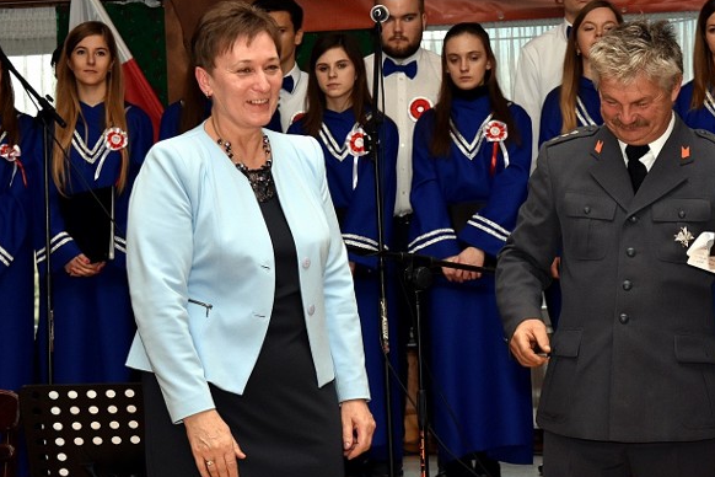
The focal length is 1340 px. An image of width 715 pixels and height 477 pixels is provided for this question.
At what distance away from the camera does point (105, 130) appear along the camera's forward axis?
19.2 feet

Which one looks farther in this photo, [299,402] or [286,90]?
[286,90]

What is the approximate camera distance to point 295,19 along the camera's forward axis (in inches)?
252

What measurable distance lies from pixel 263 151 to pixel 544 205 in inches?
31.0

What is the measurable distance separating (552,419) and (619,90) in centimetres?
84

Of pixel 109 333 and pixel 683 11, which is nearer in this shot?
pixel 109 333

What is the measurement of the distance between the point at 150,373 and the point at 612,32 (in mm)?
1416

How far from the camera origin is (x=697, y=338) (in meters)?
3.32

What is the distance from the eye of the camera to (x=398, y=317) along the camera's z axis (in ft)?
19.2

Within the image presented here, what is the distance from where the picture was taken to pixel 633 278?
10.9ft

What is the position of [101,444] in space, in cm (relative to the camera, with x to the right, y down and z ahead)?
(-75, 60, 397)

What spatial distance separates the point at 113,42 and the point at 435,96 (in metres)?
1.48

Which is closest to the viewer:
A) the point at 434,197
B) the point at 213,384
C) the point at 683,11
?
the point at 213,384

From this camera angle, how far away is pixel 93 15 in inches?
313

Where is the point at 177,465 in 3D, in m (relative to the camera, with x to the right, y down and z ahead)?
(-0.40, 0.50, 2.99)

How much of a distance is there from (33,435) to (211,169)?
139 centimetres

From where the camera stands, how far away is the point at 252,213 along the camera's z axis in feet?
9.95

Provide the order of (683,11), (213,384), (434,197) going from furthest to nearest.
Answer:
(683,11)
(434,197)
(213,384)

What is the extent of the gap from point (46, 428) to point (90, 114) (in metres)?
2.18

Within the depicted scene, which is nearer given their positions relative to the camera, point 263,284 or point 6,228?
point 263,284

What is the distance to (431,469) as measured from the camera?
20.1 feet

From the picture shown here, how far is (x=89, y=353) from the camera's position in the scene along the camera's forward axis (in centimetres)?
596

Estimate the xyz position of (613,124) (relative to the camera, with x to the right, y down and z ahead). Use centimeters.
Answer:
(65, -29, 336)
